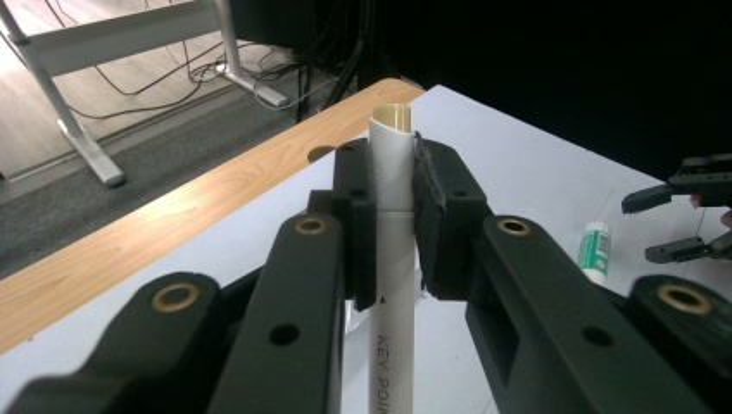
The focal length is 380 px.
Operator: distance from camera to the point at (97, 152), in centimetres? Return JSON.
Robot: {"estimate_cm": 134.2}
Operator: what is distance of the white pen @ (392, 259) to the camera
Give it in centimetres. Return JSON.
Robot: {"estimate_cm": 11.1}
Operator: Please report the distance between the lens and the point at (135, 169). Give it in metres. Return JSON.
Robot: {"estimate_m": 1.356}
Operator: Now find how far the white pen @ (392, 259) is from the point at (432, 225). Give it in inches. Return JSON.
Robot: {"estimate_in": 1.0}
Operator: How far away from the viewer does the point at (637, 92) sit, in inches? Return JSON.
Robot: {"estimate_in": 39.9}
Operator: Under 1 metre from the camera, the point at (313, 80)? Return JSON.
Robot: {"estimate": false}
